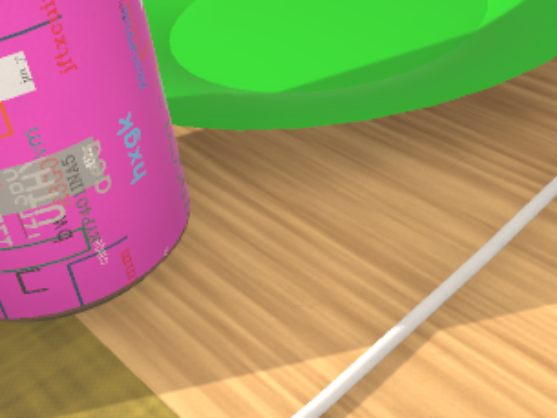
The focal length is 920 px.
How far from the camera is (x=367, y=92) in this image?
24.3 cm

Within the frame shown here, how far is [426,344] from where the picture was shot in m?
0.182

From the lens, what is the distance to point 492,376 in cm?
17.2

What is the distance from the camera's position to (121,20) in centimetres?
18.0

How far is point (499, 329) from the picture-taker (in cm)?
18.2

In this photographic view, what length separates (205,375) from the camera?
0.183m

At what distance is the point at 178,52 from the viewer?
0.970 feet
